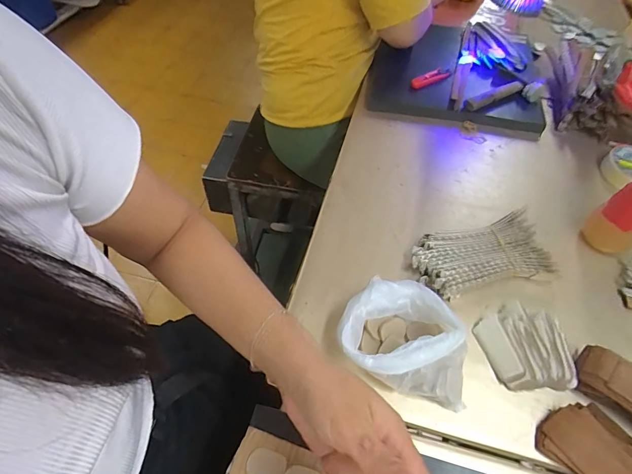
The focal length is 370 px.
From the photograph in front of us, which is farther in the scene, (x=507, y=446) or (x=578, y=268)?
(x=578, y=268)

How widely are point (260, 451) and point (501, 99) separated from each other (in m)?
0.651

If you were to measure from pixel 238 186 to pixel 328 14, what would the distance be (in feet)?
1.354

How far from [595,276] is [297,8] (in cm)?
61.5

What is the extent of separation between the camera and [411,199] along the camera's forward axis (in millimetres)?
555

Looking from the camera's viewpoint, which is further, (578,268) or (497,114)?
(497,114)

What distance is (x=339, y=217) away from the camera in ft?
1.775

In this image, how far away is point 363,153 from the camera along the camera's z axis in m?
0.603

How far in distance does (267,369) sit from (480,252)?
1.014 ft

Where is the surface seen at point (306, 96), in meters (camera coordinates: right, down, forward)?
(-0.019, -0.271, 0.721)

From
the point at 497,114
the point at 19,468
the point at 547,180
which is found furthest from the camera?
the point at 497,114

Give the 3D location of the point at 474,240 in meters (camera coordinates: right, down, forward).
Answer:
(0.202, 0.004, 0.479)

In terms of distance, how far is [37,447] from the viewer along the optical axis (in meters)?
0.186

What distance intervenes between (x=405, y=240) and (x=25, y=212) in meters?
0.423

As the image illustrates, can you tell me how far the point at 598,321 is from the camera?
446mm

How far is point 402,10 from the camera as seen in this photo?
634mm

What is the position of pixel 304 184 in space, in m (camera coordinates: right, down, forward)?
(-0.028, -0.121, 0.870)

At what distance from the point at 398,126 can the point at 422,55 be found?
0.169 meters

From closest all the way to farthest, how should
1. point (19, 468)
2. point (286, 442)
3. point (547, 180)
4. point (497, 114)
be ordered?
point (19, 468), point (286, 442), point (547, 180), point (497, 114)

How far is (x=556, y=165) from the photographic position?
0.595m

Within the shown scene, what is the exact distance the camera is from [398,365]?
0.364 m

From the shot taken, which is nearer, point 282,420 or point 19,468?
point 19,468

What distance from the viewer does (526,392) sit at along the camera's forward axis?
1.314ft
